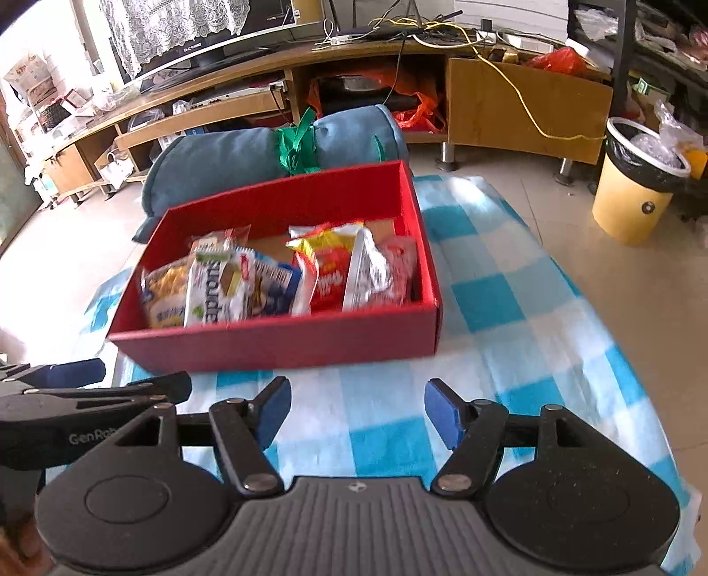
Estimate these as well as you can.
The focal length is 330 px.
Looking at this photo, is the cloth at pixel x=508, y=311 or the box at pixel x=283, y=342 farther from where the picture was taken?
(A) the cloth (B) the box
A
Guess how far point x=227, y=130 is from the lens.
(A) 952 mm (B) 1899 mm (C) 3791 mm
A
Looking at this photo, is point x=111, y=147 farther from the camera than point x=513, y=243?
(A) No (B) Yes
B
